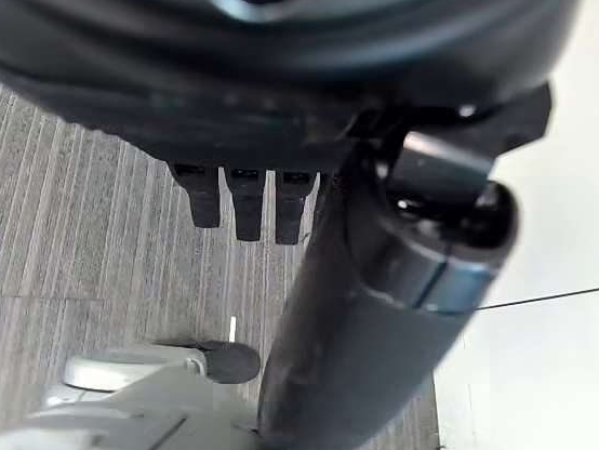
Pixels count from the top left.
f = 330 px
Along the camera's viewing axis, the point at (x=249, y=175) is 0.12 meters out.
The point at (x=381, y=102) has a depth from the camera of 0.05 meters.
Between the point at (x=228, y=379) and the point at (x=245, y=438), the nearer to the camera turns out to be the point at (x=245, y=438).
Compared with the point at (x=357, y=352), the point at (x=40, y=247) is farther from the lens by 0.50 meters.
Relative to the camera, the point at (x=37, y=408) sits at a depth of 0.49 meters.
